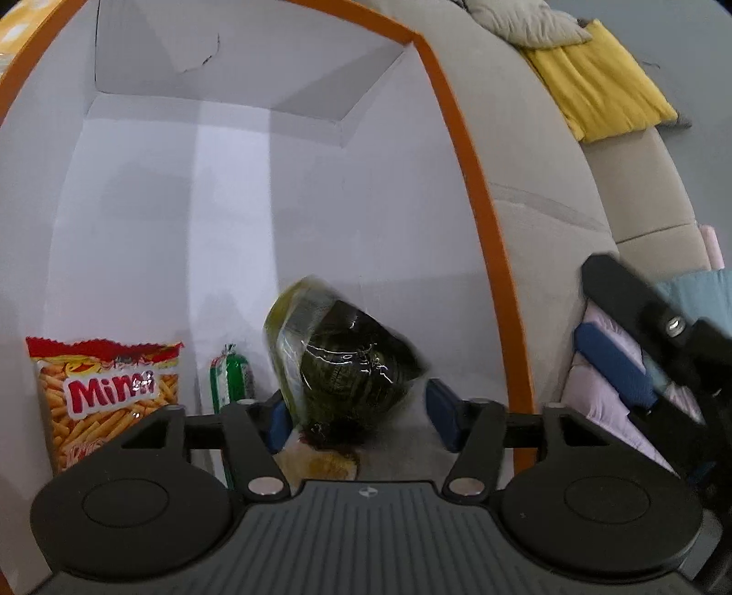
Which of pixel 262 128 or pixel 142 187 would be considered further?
pixel 262 128

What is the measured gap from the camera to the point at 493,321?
145 millimetres

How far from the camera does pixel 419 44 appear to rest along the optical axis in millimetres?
172

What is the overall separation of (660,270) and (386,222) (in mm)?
870

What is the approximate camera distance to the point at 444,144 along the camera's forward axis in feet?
0.542

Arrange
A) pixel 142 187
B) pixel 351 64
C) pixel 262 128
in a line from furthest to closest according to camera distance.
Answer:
1. pixel 262 128
2. pixel 351 64
3. pixel 142 187

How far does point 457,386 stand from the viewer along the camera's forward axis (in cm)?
16.0

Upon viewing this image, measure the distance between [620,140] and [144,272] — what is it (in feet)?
3.569

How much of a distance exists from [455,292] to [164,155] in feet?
0.632

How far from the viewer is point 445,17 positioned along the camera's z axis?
52.0 centimetres

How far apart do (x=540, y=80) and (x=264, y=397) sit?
1.007 metres

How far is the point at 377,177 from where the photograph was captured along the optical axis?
0.217 meters

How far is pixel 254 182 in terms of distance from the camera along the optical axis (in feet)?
0.673

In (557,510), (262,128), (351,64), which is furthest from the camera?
(262,128)

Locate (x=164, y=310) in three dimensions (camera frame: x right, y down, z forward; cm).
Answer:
(-10.8, 0.1, 16.0)

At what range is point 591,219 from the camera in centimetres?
58.6

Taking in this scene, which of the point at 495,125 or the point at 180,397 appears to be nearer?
the point at 180,397

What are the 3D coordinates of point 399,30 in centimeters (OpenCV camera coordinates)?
(2.0, -17.7, 16.6)

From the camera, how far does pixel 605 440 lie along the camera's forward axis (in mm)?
66

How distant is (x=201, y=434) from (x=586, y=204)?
0.763 metres

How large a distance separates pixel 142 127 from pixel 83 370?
159 millimetres

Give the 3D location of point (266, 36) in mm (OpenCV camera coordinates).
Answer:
(-62, -166, 154)
